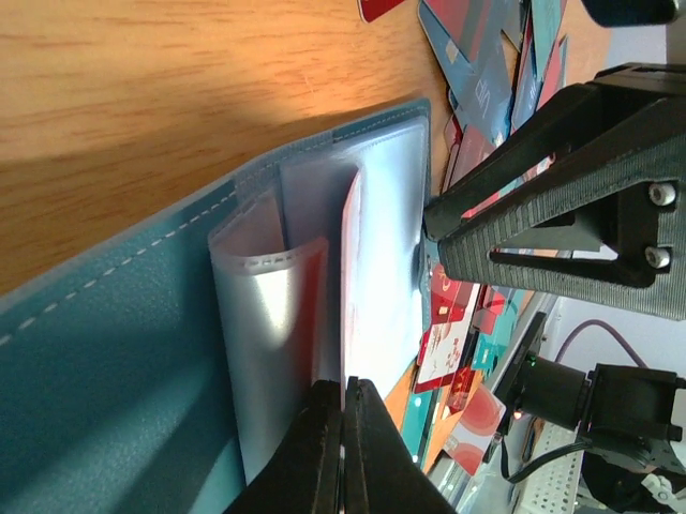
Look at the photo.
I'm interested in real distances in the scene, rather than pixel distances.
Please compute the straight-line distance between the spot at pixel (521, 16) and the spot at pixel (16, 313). 9.9 inches
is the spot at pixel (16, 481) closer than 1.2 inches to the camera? no
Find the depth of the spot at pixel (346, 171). 4.3 inches
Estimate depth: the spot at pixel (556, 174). 4.9 inches
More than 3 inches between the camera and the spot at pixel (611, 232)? yes
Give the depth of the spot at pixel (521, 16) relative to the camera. 8.6 inches
